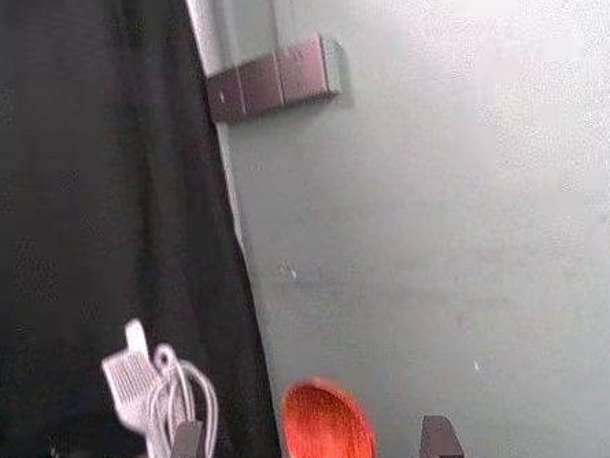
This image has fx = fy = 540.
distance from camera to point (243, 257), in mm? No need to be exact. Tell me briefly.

Looks like 1045 mm.

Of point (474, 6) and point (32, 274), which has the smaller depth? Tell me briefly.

point (474, 6)

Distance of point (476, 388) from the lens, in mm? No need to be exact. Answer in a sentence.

That's 826 mm.

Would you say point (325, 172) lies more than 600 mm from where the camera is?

Yes

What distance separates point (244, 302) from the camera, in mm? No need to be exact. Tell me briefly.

1039 mm from the camera.

